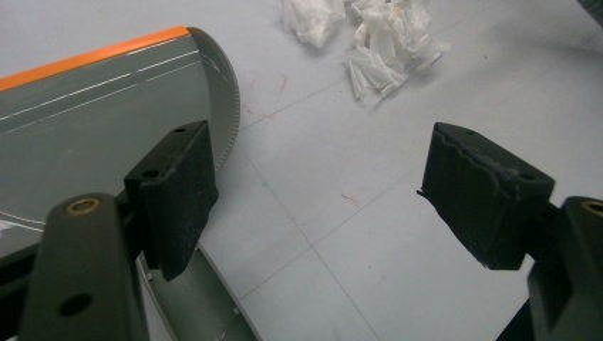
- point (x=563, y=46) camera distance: 33.4 cm.
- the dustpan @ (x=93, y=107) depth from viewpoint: 19.8 cm.
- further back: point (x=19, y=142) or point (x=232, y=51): Point (x=232, y=51).
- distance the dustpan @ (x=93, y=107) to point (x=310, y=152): 14.5 cm.
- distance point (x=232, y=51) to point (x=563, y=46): 35.5 cm.
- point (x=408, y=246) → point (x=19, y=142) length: 24.3 cm.
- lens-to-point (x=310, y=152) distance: 21.5 cm.
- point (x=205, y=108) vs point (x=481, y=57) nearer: Point (x=205, y=108).
